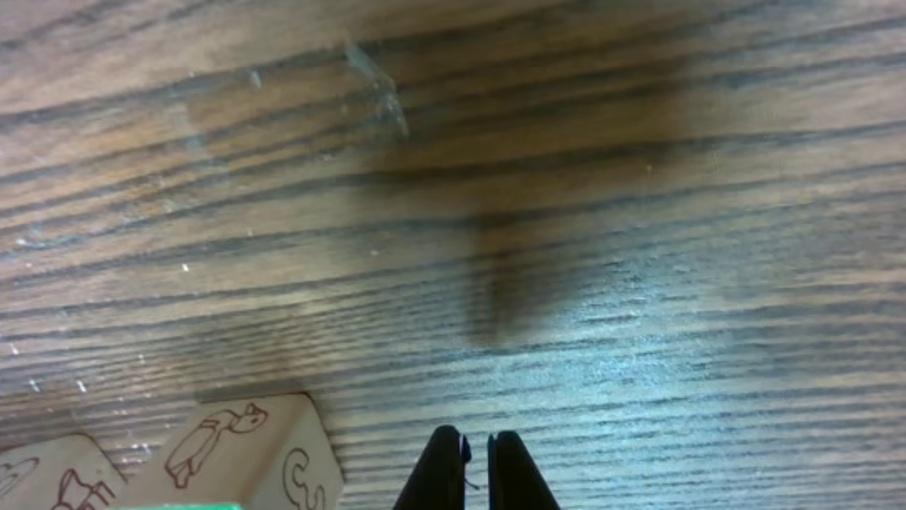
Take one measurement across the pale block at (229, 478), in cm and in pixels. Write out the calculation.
Physical size: about 4.2 cm
Edge pixels: (136, 478), (341, 478)
Size in the image = 341 - 136 = 205 px
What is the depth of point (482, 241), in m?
0.102
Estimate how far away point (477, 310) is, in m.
0.108
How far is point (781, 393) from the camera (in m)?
0.109
